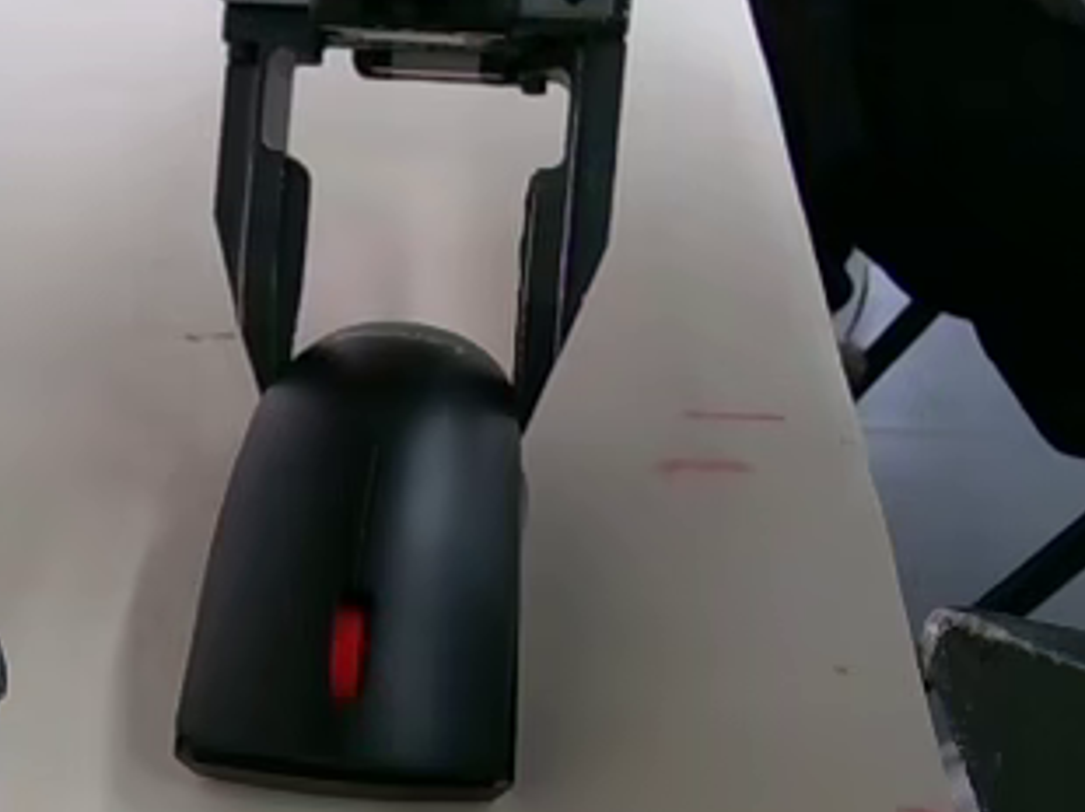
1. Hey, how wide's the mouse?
0.056 metres
